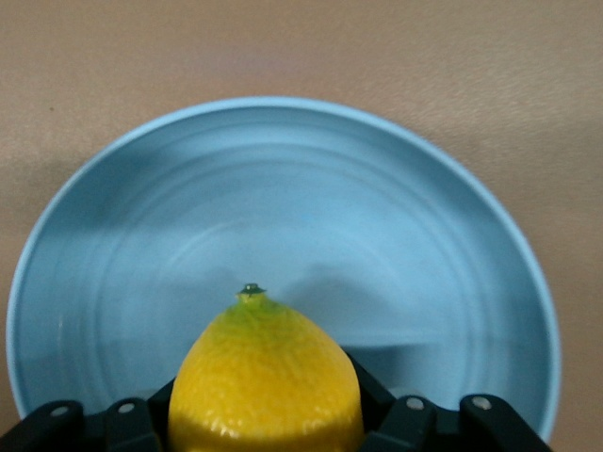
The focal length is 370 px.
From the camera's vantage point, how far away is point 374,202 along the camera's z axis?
13.5cm

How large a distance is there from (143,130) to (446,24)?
0.11m

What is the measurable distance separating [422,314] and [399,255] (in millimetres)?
26

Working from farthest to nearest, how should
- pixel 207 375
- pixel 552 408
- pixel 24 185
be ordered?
pixel 24 185 → pixel 552 408 → pixel 207 375

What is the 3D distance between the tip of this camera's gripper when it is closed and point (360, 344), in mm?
39

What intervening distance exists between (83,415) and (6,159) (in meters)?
0.11

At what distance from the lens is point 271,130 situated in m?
0.12

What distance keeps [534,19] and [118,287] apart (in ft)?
0.61

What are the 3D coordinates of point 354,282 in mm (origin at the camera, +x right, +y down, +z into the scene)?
(20, 22, 144)

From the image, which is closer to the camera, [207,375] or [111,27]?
[207,375]

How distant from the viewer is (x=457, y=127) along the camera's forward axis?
0.447ft

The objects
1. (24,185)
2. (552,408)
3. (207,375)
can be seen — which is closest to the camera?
(207,375)

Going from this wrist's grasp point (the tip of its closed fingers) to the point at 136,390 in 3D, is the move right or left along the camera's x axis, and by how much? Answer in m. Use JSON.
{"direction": "left", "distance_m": 0.061}

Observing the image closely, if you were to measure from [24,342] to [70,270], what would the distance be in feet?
0.10

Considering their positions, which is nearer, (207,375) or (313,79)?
(207,375)

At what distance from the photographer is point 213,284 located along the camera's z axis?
0.15 m

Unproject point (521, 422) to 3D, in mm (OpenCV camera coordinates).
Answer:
(56, 50, 93)

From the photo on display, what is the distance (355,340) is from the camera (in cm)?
14.9

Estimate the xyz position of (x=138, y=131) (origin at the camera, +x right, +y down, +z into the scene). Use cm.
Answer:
(-5.4, -3.2, 11.9)

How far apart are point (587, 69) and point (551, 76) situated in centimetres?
1.2

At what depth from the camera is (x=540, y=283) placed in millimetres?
117

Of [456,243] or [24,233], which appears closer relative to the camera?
[456,243]

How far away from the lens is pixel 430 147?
0.364 feet

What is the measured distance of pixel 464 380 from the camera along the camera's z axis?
0.14 metres

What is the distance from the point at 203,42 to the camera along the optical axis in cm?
13.7

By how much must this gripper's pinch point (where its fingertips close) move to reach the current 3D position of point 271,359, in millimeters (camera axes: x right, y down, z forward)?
(2, -24, -66)
